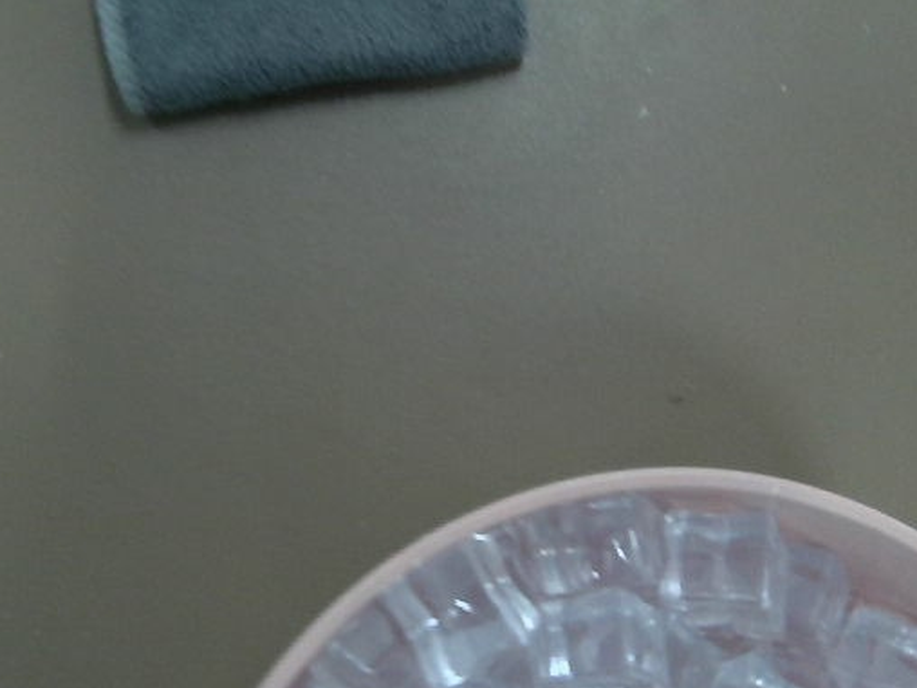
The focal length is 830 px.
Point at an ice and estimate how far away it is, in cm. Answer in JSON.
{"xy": [724, 540], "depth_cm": 18.6}
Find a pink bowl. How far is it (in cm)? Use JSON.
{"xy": [899, 571], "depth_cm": 18.6}
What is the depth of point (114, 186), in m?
0.251
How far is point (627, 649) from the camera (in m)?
0.186
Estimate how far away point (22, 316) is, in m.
0.248
